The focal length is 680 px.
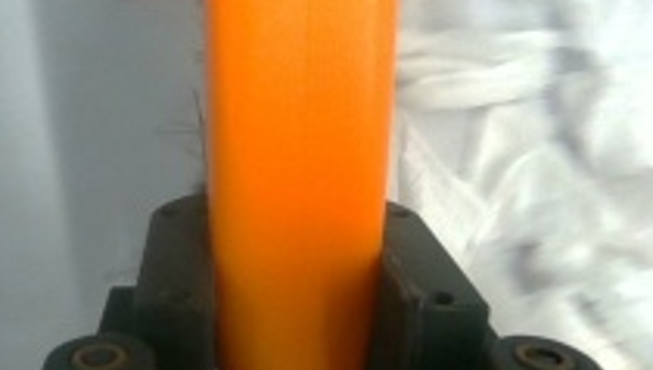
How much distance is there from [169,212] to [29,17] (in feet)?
0.21

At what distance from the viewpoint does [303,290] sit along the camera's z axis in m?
0.08

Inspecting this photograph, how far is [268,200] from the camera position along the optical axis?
0.08 meters

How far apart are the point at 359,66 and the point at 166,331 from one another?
37 mm

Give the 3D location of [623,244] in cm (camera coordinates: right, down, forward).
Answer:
(7.3, 1.5, 18.2)

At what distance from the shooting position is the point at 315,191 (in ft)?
0.27

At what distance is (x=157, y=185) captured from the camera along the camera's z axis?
14.7cm

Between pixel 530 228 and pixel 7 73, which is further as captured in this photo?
pixel 530 228

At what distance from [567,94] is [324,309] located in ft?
0.38

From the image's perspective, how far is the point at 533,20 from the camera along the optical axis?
6.83 inches

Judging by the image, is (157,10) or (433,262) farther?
(157,10)

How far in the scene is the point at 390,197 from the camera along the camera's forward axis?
6.46 inches

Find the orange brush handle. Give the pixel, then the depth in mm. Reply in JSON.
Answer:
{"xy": [306, 76], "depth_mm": 79}

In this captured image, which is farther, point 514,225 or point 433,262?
point 514,225

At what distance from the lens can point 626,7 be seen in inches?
7.16

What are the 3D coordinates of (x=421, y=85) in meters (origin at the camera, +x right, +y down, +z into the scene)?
(0.021, -0.023, 0.165)

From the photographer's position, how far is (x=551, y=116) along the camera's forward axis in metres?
0.18

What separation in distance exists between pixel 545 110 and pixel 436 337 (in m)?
0.11
